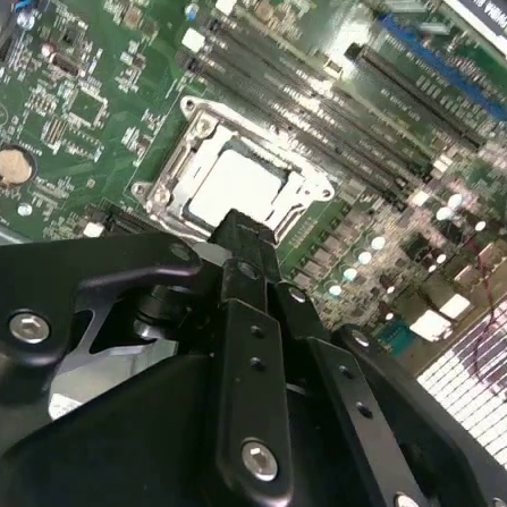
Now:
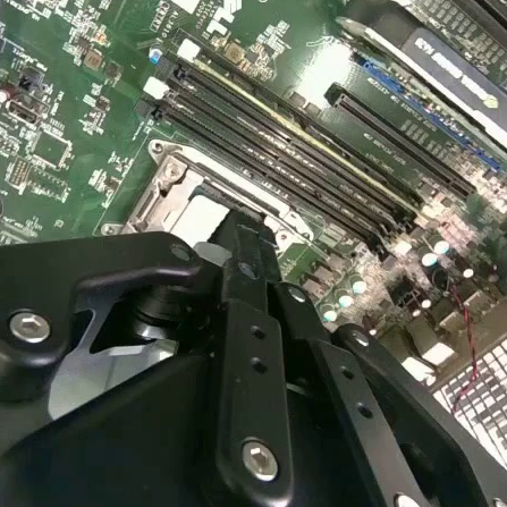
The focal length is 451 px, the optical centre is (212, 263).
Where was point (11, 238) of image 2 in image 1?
[43, 200]
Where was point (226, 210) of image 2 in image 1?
[253, 165]
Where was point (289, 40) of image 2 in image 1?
out of view
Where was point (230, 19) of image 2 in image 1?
out of view
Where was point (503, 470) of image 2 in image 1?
on the gripper
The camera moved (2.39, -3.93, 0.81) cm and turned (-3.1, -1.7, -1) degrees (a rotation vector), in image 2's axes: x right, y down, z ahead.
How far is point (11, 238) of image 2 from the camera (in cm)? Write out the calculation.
Same point in image 1: (43, 200)
Lens distortion: small
Corrected for the turn = (43, 200) rotated by (3.1, 1.7, 1) degrees = (58, 173)
Parallax in y = 173 - 238 = -65 px
Pixels from centre = 173 - 263 = -90 px
Depth = (focal length · move down - pixels from centre · move ahead) / parallax = (451 · (-3.93) - (-90) · 0.81) / (-65) = (-1772.43 - (-72.9)) / (-65) = -1699.53 / (-65) = 26.1 cm
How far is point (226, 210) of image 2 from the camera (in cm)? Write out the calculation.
Same point in image 1: (253, 165)
Lens distortion: small
Corrected for the turn = (253, 165) rotated by (3.1, 1.7, 1) degrees = (269, 140)
Parallax in y = 140 - 210 = -70 px
Pixels from centre = 140 - 263 = -123 px
Depth = (focal length · move down - pixels from centre · move ahead) / parallax = (451 · (-3.93) - (-123) · 0.81) / (-70) = (-1772.43 - (-99.63)) / (-70) = -1672.8 / (-70) = 23.9 cm
